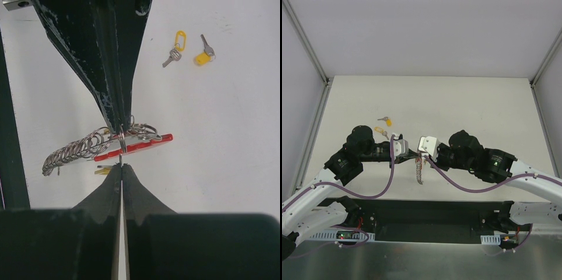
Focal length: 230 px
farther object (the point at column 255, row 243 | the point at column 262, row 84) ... The point at column 262, row 84.
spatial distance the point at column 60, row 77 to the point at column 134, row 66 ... 0.301 m.
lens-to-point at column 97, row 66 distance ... 0.109 m.
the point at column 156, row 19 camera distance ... 0.474 m.
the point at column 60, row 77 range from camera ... 0.379 m.
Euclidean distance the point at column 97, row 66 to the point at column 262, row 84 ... 0.540 m.
